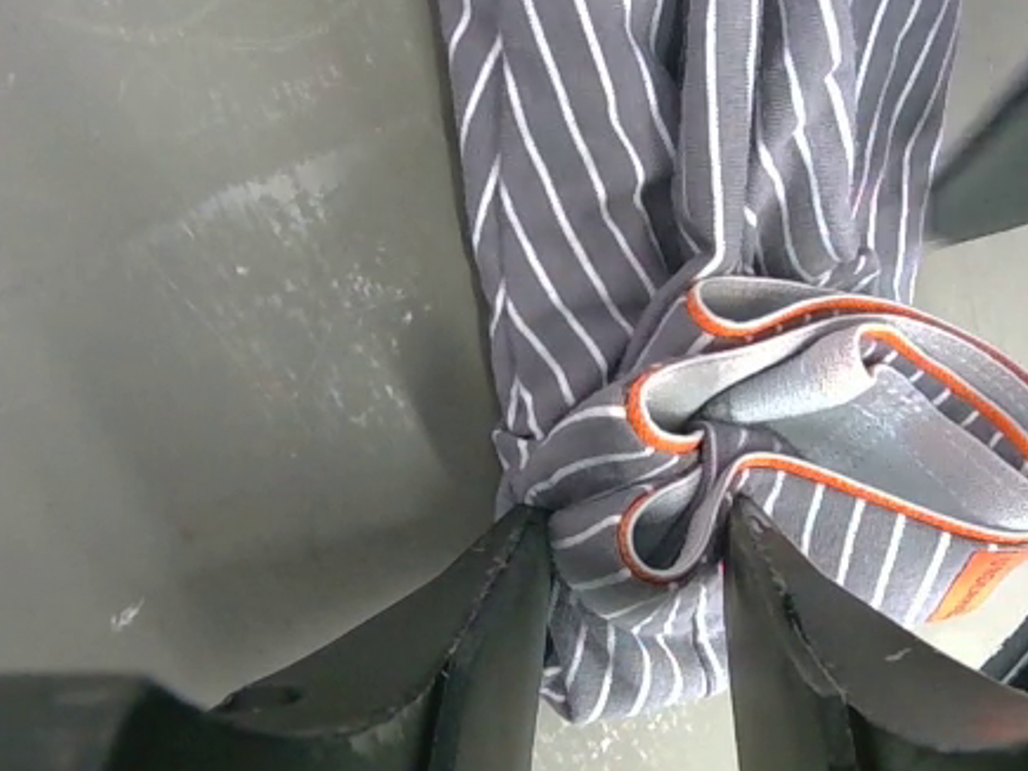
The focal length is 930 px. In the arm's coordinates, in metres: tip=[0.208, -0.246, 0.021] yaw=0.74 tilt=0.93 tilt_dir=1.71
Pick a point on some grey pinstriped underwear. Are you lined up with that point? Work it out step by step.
Grey pinstriped underwear: pixel (660, 119)
Spot straight below the gripper: (630, 522)
Error right in the image ≈ -0.002 m
Error up in the image ≈ 0.061 m
Image right, in the arm's axes = (cos(yaw), sin(yaw)) = (cos(0.74), sin(0.74)) = (0.738, 0.674)
Image up, in the arm's axes = (-sin(yaw), cos(yaw)) = (-0.674, 0.738)
Move = error right × image right + error up × image up = -0.002 × (0.738, 0.674) + 0.061 × (-0.674, 0.738) = (-0.043, 0.044) m
New position = tip + move = (0.208, -0.246) + (-0.043, 0.044) = (0.165, -0.202) m
Length of the move = √((-0.043)² + 0.044²) = 0.062 m
Lined up (within 0.02 m)? 0.062 ≥ 0.02, so no
